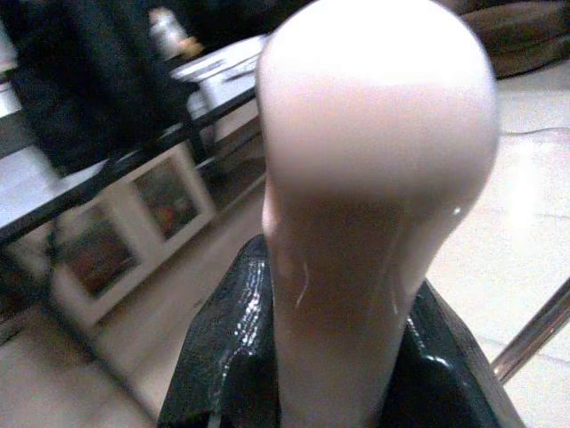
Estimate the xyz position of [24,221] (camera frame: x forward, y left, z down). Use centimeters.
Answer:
(50.7, 37.0, 0.9)

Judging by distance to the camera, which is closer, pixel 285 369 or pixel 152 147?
pixel 285 369

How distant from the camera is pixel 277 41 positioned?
5.8cm

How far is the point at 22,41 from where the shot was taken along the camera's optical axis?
0.519 metres

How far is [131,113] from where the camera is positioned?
562 millimetres

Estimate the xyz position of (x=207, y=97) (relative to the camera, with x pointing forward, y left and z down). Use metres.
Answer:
(0.707, 0.158, -0.229)

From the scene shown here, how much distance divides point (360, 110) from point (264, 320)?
0.037 m

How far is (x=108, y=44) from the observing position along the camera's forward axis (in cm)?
51.2

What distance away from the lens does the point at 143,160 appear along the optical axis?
0.625m

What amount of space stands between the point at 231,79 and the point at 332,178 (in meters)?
0.936

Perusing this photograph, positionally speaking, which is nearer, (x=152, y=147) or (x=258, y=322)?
(x=258, y=322)

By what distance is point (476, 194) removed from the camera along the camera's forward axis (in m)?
0.065

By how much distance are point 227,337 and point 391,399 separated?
1.15 inches

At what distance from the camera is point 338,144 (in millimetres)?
53

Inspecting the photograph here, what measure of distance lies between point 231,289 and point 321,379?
0.071 ft

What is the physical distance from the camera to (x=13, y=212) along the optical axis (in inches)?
20.33
